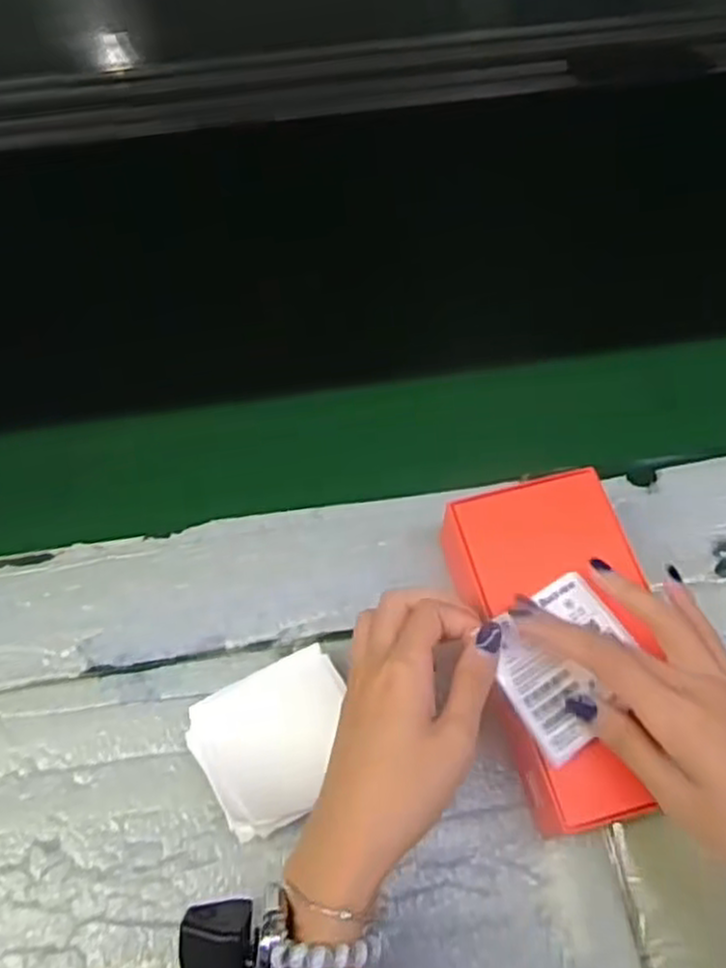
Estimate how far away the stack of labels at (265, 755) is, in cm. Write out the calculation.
Opposite edges: (196, 762), (346, 685)
True span ≈ 9.1 cm
Apparent span = sqrt((346 - 196)^2 + (762 - 685)^2) = 169 px
Focal length ≈ 760 px
Depth = focal length * true span / apparent span = 760 * 9.1 / 169 = 40.9 cm
